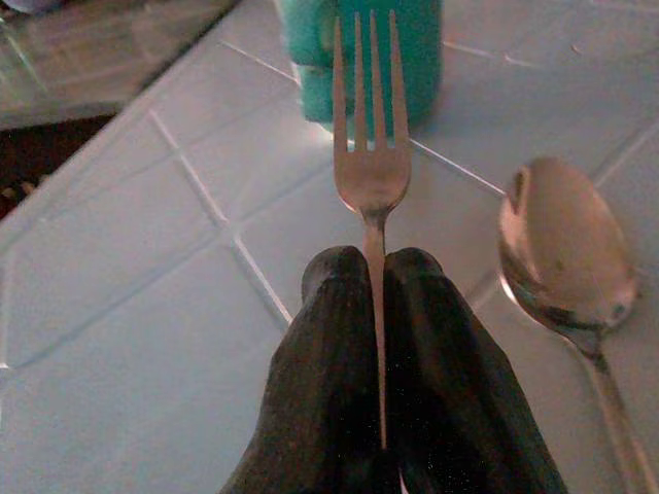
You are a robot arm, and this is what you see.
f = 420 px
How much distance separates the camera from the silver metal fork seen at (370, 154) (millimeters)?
123 millimeters
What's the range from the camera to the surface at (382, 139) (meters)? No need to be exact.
0.13 meters
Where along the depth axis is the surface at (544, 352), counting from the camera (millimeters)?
121 millimeters
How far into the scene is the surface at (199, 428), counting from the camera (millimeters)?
127 millimeters
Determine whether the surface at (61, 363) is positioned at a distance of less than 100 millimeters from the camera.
no
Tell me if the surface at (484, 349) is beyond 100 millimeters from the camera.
no
